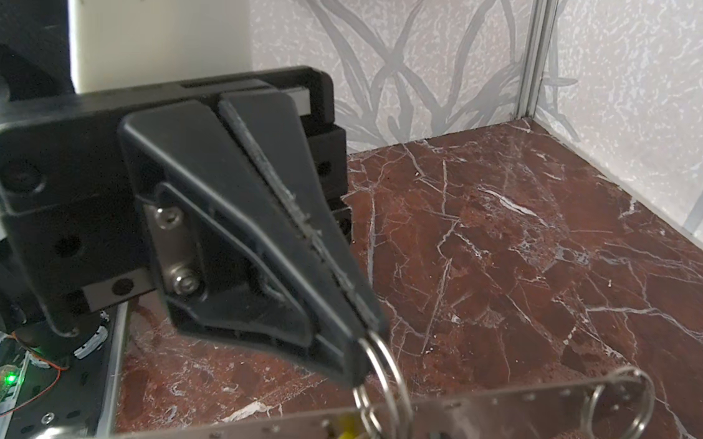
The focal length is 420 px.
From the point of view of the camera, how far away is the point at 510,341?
0.44m

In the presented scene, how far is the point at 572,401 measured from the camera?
0.12 m

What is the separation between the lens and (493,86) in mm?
825

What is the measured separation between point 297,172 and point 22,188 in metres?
0.06

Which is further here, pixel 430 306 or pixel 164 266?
pixel 430 306

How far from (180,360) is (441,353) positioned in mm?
271

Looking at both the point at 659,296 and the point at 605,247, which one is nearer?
the point at 659,296

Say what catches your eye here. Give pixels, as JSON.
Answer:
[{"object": "keyring", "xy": [382, 393]}, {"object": "keys", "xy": [520, 417]}]

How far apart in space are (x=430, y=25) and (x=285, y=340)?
2.398ft

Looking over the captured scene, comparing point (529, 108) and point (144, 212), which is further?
point (529, 108)

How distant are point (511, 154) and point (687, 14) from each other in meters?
0.30

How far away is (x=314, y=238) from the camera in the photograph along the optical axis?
0.319 feet

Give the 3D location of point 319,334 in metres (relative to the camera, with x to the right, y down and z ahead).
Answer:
(-0.006, 0.023, 0.093)

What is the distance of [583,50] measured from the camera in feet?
2.26

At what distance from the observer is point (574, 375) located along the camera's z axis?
40.4 cm

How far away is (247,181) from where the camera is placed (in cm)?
10.4

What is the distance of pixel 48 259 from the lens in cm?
12.5

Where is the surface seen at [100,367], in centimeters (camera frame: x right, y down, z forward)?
(-24.5, 13.7, 45.9)
